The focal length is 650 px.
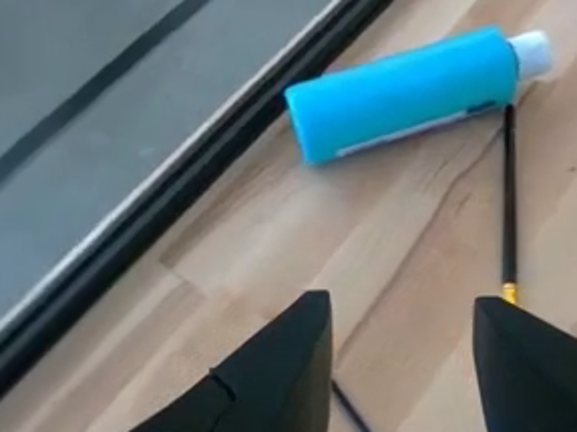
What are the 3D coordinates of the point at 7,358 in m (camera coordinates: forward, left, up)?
(0.370, 0.153, -0.078)

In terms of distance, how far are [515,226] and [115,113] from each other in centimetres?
146.6

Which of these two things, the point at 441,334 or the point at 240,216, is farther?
the point at 240,216

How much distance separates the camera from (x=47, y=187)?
62.82 inches

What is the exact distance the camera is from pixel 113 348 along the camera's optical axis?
0.373 meters

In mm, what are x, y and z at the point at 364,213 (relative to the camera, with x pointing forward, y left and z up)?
(386, -46, 1)

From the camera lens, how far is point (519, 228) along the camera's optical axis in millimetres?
360

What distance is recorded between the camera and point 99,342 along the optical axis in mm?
376

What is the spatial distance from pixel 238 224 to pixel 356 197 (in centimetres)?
7.4

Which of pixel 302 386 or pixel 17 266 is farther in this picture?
pixel 17 266

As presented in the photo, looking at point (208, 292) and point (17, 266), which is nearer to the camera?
point (208, 292)

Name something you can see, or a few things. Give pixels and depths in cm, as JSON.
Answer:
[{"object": "thin brush", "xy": [509, 211], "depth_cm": 36.2}, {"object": "blue bottle", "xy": [409, 95], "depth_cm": 37.7}]

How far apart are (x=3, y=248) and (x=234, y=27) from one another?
80.5cm

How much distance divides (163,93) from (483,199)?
1413 mm

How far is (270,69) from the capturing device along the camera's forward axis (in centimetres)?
44.2

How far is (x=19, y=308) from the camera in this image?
0.384 m

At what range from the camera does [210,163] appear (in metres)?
0.414

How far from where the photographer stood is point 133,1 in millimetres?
1918
